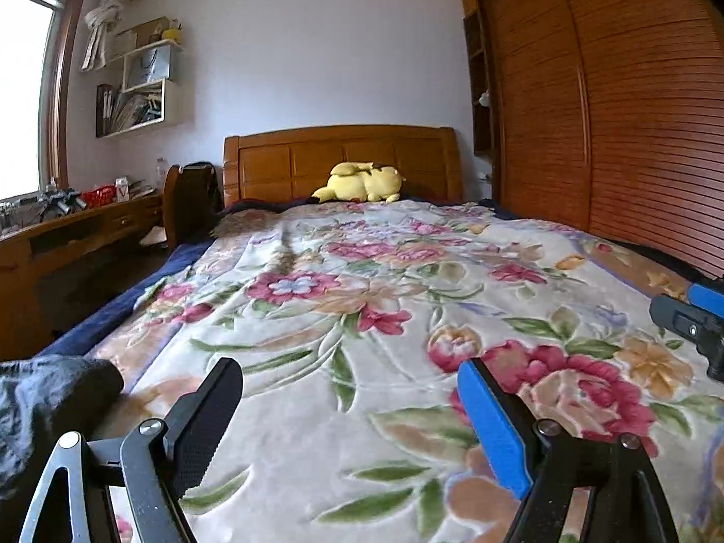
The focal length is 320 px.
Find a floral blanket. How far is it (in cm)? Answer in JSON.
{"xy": [350, 465], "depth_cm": 25.9}
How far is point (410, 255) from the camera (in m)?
0.881
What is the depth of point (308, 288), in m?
0.681
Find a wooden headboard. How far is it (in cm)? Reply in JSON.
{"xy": [286, 165], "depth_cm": 174.9}
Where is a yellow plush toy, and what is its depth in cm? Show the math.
Position in the image: (352, 181)
Edges: (328, 182), (401, 182)
Size in pixels = 401 − 328 = 73 px
Actual size ≈ 38.0 cm
Distance from the camera = focal length × actual size / size in pixels = 320 × 38.0 / 73 = 166.6 cm
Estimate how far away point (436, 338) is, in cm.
46.2
